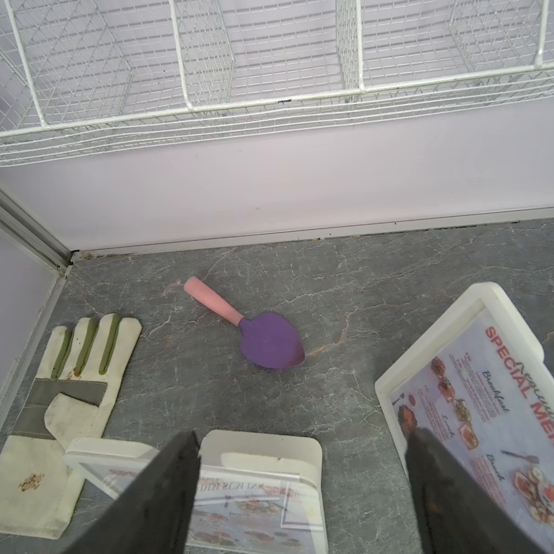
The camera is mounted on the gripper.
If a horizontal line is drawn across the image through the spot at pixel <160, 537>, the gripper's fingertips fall above it.
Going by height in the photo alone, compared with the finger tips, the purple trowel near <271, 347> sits higher.
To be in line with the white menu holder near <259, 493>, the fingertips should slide 0.02 meters to the left.
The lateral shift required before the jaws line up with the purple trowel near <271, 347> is 0.03 meters to the left.
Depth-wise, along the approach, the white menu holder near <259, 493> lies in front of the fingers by 0.05 meters.
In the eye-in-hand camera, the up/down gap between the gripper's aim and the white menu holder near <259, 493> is 0.11 meters down.
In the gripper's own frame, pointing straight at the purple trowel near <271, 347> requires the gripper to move down.
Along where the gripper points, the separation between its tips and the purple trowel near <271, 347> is 0.28 meters.
